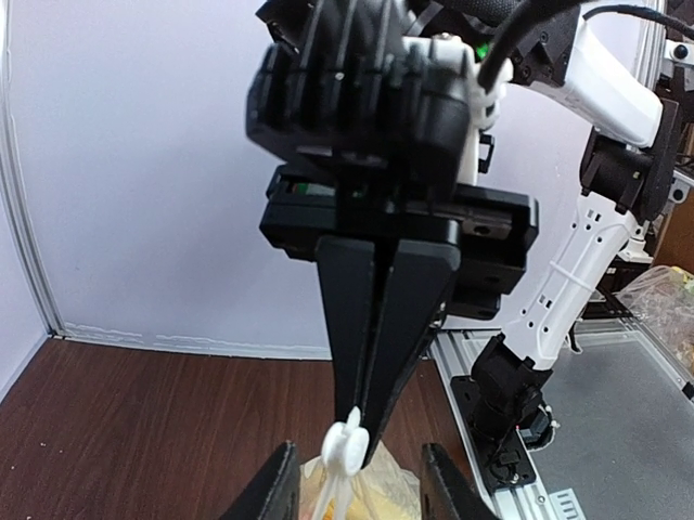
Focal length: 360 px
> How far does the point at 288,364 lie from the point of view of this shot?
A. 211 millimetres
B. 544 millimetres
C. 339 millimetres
B
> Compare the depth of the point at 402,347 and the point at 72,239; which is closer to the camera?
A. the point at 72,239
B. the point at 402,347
B
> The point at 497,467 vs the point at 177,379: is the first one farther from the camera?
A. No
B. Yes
A
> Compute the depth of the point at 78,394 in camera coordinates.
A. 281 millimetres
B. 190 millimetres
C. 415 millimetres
C
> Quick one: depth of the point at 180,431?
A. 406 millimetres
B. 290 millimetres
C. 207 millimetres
A
